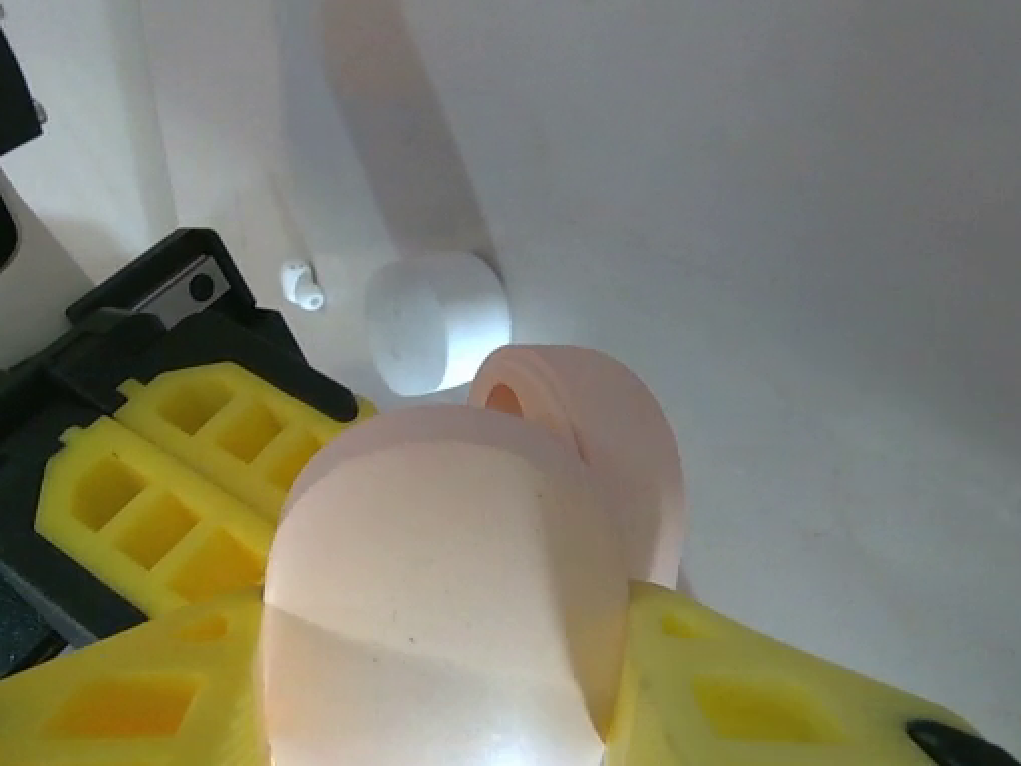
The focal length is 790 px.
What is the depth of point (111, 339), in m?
0.138
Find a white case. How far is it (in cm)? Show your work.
Position in the image: (434, 321)
Opposite edges: (427, 253), (449, 388)
Size in the image = sqrt((449 - 427)**2 + (388 - 253)**2) = 137 px
Real size ~ 3.8 cm
Depth = focal length * real size / size in the image = 790 * 3.8 / 137 = 21.9 cm
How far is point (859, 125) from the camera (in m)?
0.123
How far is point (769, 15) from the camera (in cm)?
13.2
